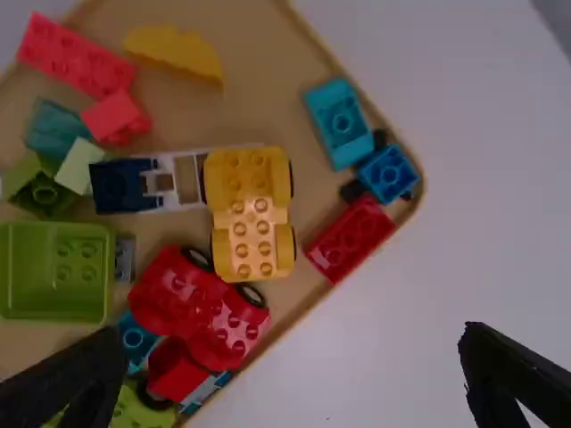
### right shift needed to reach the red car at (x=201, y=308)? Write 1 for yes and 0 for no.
0

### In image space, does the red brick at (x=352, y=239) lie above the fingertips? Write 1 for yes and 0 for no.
1.

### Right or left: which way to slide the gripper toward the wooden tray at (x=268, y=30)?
Left.

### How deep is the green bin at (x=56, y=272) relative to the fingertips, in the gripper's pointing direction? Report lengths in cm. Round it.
About 12 centimeters, forward only.

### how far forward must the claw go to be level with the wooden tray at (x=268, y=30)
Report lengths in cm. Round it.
22 centimeters.

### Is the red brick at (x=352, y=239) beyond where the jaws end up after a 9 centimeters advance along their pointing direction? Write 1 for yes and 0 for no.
1

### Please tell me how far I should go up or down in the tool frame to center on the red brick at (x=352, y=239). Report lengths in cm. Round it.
The TCP, moving up or down in the gripper frame to center on the red brick at (x=352, y=239), needs to go 6 centimeters down.

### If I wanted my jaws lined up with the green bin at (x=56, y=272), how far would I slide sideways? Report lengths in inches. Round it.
For the green bin at (x=56, y=272): 6 inches to the left.

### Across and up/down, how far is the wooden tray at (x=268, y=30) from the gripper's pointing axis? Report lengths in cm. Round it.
In gripper coordinates, pointing the fingers straight at the wooden tray at (x=268, y=30) calls for a shift of 2 centimeters to the left and 8 centimeters up.

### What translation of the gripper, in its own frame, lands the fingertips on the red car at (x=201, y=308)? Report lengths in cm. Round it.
The hand-frame displacement from the fingertips to the red car at (x=201, y=308) is 6 centimeters to the left, 9 centimeters down and 12 centimeters forward.

